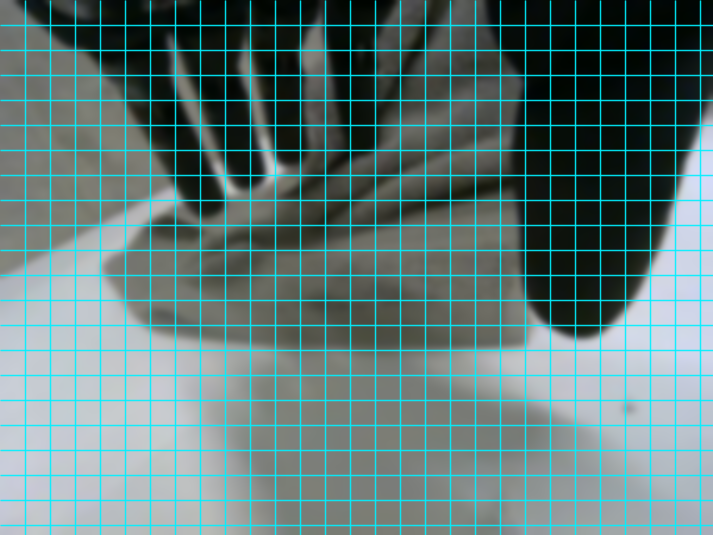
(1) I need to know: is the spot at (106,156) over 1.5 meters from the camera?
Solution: no
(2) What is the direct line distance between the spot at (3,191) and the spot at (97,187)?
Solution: about 0.10 meters
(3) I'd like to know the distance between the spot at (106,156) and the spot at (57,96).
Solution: about 0.09 meters
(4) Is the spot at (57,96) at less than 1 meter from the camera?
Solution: yes
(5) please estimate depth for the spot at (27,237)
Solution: about 0.57 meters
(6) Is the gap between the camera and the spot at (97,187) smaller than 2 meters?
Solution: yes
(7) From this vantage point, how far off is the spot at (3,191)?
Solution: about 0.55 meters
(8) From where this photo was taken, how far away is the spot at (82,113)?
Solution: about 0.59 meters
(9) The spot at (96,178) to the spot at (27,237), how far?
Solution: about 0.12 meters
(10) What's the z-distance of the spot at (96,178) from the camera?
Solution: about 0.61 meters
